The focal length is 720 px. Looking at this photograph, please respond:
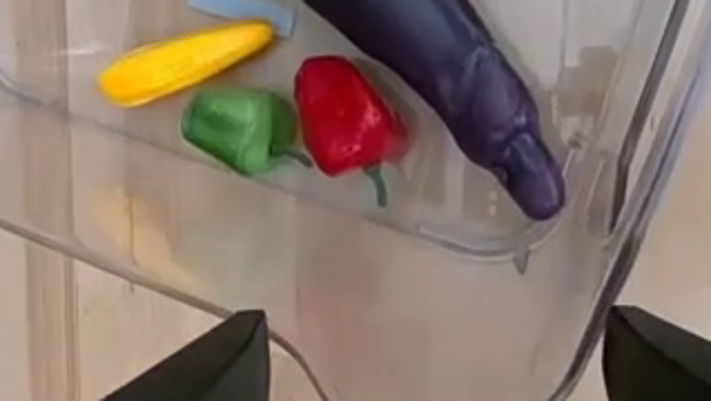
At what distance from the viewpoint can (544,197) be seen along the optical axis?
0.199m

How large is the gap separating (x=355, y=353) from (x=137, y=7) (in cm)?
14.6

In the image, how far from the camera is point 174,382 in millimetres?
80

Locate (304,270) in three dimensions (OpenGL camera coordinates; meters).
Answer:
(-0.018, -0.025, -0.254)

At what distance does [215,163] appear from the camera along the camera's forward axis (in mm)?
261

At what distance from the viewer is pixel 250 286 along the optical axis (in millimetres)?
262

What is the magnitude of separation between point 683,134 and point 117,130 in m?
0.195

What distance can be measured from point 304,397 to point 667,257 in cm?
13.2

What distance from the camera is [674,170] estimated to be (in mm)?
208

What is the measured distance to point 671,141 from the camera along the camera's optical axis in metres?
0.208

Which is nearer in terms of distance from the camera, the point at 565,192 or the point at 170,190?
the point at 565,192

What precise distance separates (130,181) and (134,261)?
31 mm

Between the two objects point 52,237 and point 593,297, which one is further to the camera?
point 52,237

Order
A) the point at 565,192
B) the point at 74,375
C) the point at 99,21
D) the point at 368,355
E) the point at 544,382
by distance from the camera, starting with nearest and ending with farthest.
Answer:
the point at 565,192
the point at 544,382
the point at 368,355
the point at 99,21
the point at 74,375

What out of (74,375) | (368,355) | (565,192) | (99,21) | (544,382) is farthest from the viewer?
(74,375)

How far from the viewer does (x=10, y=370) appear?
309 millimetres

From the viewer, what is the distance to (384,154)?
0.224 metres

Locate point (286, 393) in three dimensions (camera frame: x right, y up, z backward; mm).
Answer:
(-25, -70, -262)

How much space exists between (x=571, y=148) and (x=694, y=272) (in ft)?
0.167

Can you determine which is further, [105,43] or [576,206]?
[105,43]

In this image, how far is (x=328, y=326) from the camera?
25.3cm

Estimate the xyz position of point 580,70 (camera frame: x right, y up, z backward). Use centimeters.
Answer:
(6.6, 3.8, -21.4)

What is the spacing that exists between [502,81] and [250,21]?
93 millimetres
